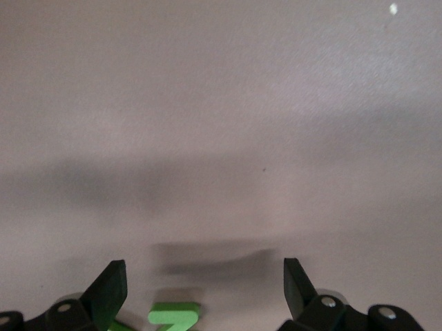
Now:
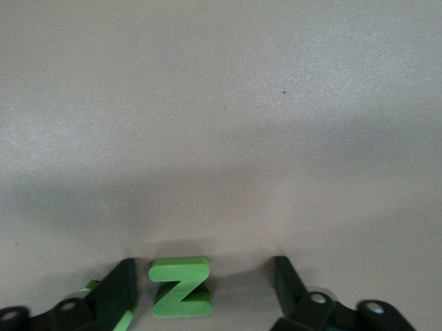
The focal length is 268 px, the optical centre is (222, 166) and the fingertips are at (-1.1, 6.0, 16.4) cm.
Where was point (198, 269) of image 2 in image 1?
[189, 315]
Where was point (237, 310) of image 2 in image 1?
out of view
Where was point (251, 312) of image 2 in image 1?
out of view
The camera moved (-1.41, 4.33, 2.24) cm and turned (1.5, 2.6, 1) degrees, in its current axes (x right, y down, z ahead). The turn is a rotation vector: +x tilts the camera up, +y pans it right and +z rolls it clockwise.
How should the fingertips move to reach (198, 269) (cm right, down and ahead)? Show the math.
In image 1: (189, 315)
Lens distortion: small
Corrected for the turn = (189, 315) rotated by (-1.5, -2.6, -1) degrees = (179, 326)
Parallax in y = 326 - 269 = 57 px
Pixels from centre = 326 - 166 = 160 px
Depth = (focal length * move down - pixels from centre * move ahead) / parallax = (268 * 4.33 - 160 * 2.24) / 57 = (1160.44 - 358.4) / 57 = 802.04 / 57 = 14.1 cm
Right of the camera = (x - centre x) * depth / focal length = (198 - 222) * 14.1 / 268 = -1.3 cm
Down from the camera = (y - centre y) * depth / focal length = (269 - 166) * 14.1 / 268 = 5.4 cm
From the fingertips = (right, down, depth) - fingertips = (-1.3, 5.4, 14.1) - (-1.1, 6.0, 16.4) = (-0.2, -0.6, -2.3) cm
Is that point where the fingertips would close? yes
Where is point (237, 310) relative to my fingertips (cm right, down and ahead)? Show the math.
In image 1: out of view, so can't triangulate
Estimated depth ~ 14.9 cm
Right of the camera = (x - centre x) * depth / focal length = (237 - 222) * 14.9 / 268 = 0.8 cm
Down from the camera = (y - centre y) * depth / focal length = (310 - 166) * 14.9 / 268 = 8.0 cm
From the fingertips = (right, down, depth) - fingertips = (0.8, 8.0, 14.9) - (-1.1, 6.0, 16.4) = (1.9, 2.0, -1.5) cm
Is that point where the fingertips would close? no
